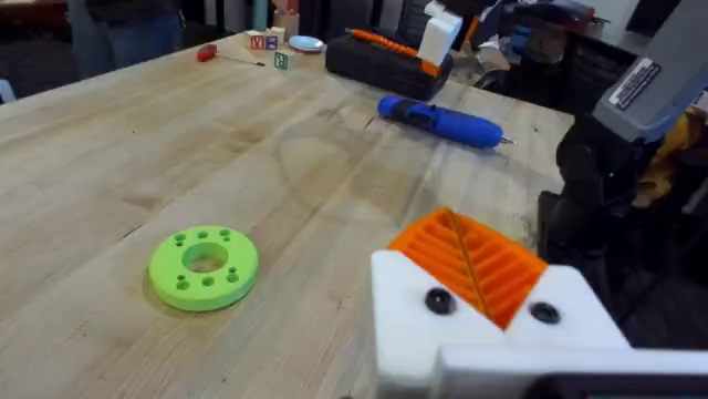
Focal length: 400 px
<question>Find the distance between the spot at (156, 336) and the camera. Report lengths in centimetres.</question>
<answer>30.6</answer>
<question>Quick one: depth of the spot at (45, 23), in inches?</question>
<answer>120.5</answer>
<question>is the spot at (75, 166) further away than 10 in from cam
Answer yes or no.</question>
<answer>Yes</answer>
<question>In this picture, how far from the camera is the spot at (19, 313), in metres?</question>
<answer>0.304</answer>
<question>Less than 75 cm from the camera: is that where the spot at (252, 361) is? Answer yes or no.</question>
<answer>Yes</answer>
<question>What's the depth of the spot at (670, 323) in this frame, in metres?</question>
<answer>1.417</answer>
